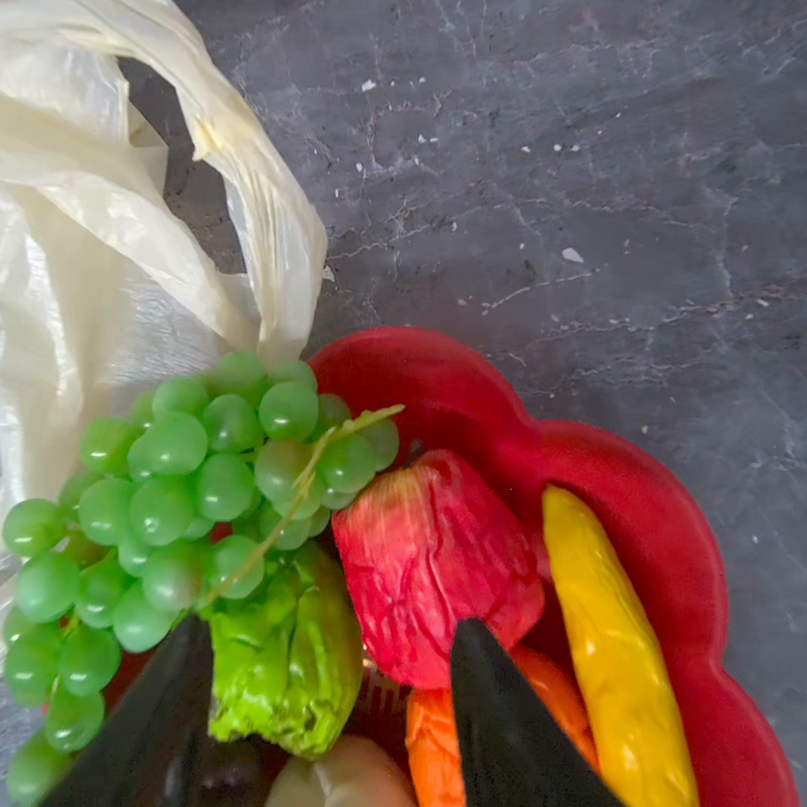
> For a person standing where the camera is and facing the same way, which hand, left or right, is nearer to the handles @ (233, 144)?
left
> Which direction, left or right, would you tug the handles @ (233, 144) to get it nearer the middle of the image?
right
